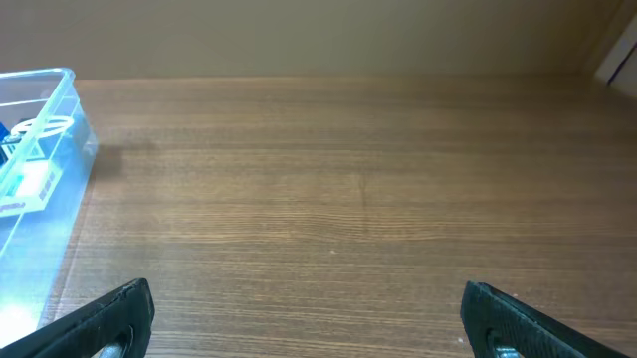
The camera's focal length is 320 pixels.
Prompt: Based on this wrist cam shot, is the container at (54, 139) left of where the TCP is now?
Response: Yes.

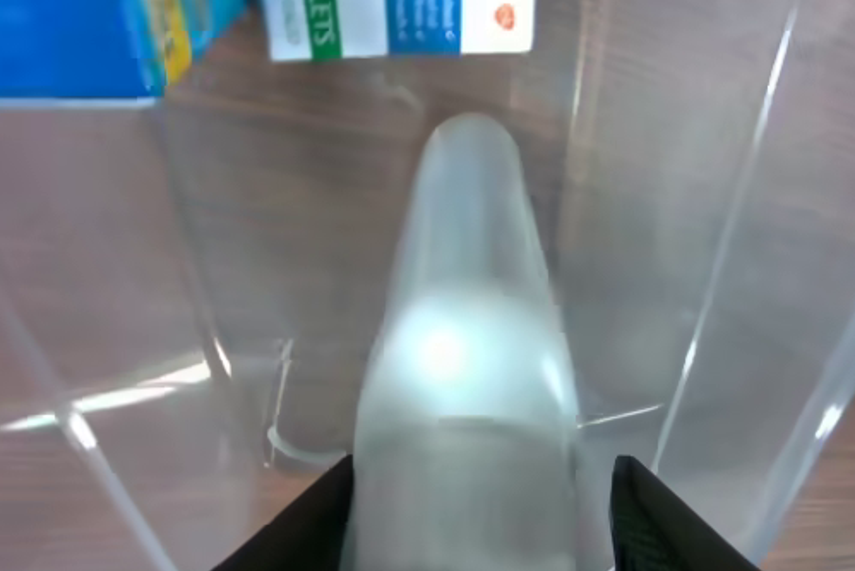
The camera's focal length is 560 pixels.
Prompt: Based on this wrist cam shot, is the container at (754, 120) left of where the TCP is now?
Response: No.

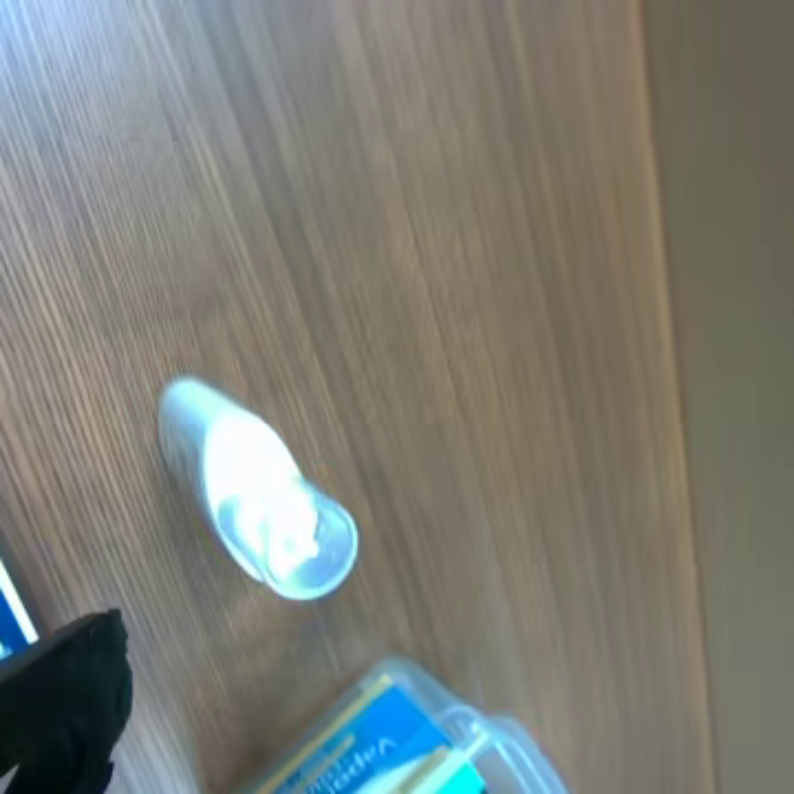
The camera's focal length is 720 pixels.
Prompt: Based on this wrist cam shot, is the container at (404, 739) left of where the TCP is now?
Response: Yes.

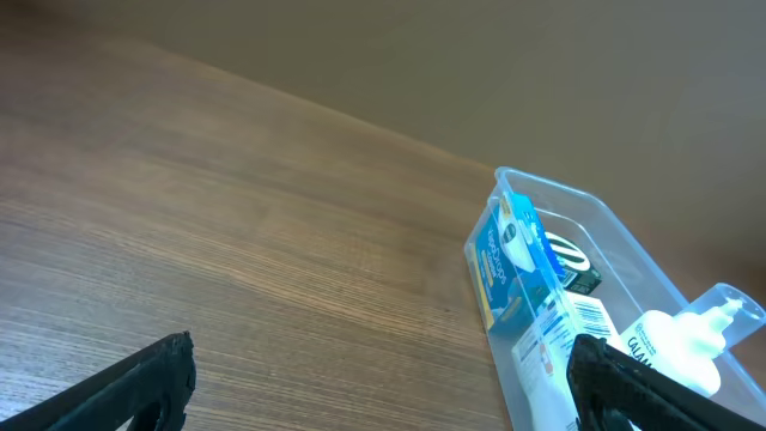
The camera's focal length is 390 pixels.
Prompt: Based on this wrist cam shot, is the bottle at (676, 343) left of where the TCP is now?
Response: No.

